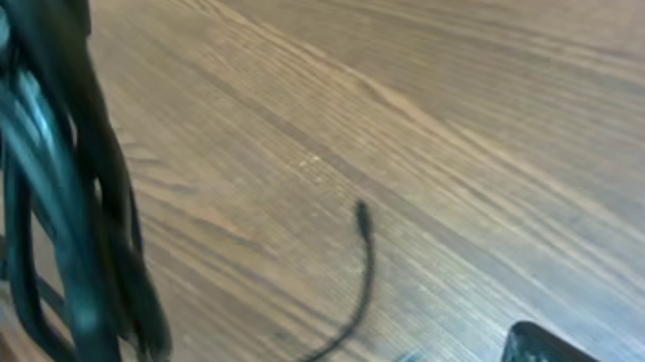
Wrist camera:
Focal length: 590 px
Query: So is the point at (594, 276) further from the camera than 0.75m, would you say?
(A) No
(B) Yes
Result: A
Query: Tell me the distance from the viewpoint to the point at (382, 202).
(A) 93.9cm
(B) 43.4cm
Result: B
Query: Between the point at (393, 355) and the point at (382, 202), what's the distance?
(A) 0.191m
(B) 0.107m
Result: B
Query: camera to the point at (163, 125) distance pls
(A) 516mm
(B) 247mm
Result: A
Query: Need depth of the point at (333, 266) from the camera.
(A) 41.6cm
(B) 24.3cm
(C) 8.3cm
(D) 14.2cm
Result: A
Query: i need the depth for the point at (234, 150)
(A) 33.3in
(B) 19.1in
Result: B
